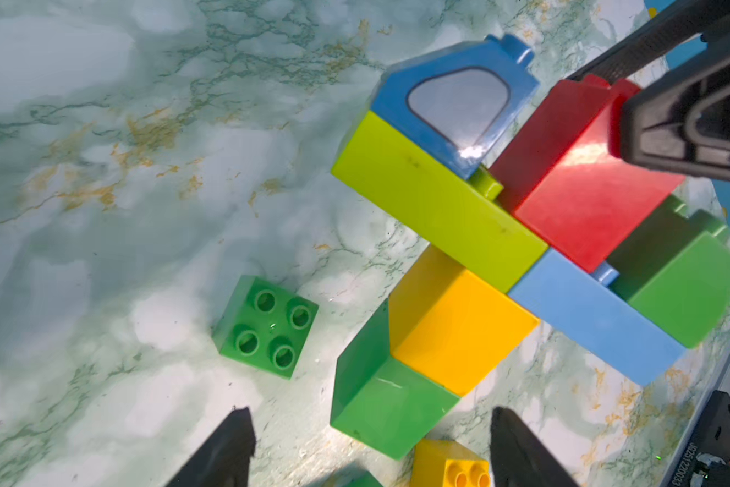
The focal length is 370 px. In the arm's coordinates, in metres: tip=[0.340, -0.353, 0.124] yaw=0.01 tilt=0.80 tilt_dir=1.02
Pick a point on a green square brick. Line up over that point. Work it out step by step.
Green square brick: pixel (265, 327)
Spot straight below the gripper: (285, 377)
Gap right in the picture: about -0.009 m
Gap up in the picture: about 0.020 m
Picture right, in the arm's axes = (cos(yaw), sin(yaw)) = (cos(0.01), sin(0.01)) = (1.000, 0.010)
Picture up, in the arm's axes = (-sin(yaw), cos(yaw)) = (-0.010, 1.000)
Move = gap right * picture right + gap up * picture up = -0.009 * (1.000, 0.010) + 0.020 * (-0.010, 1.000) = (-0.009, 0.020) m
Goal = tip + move = (0.340, -0.353) + (-0.009, 0.020) = (0.331, -0.333) m
Distance to move = sqrt((-0.009)^2 + 0.020^2) = 0.022 m
Lined up before the move (within 0.02 m)? 0.022 >= 0.02, so no
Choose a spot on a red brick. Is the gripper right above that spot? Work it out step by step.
Red brick: pixel (578, 185)
Spot straight below the gripper: (285, 377)
Gap right in the picture: about 0.053 m
Gap up in the picture: about 0.059 m
Picture right, in the arm's axes = (cos(yaw), sin(yaw)) = (cos(0.01), sin(0.01)) = (1.000, 0.010)
Picture up, in the arm's axes = (-sin(yaw), cos(yaw)) = (-0.010, 1.000)
Move = gap right * picture right + gap up * picture up = 0.053 * (1.000, 0.010) + 0.059 * (-0.010, 1.000) = (0.052, 0.060) m
Goal = tip + move = (0.340, -0.353) + (0.052, 0.060) = (0.392, -0.293) m
Distance to move = sqrt(0.052^2 + 0.060^2) = 0.079 m
Lined up (within 0.02 m)? 0.079 >= 0.02, so no
